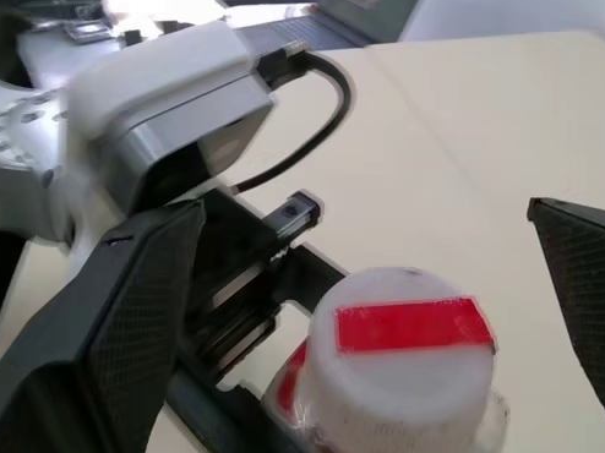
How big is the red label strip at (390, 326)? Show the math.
Actual size ≈ 3.2 cm
Edges: (335, 329), (485, 322)
Apparent size = √((485 − 335)² + (329 − 322)²) = 150 px
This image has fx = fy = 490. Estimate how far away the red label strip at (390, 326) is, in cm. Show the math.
Depth = focal length × actual size ÷ apparent size = 490 × 3.2 ÷ 150 = 10.5 cm
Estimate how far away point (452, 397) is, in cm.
9.3
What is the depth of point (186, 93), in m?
0.116
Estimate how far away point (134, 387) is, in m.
0.067
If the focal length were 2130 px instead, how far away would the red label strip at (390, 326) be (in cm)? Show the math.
Depth = focal length × actual size ÷ apparent size = 2130 × 3.2 ÷ 150 = 45.4 cm
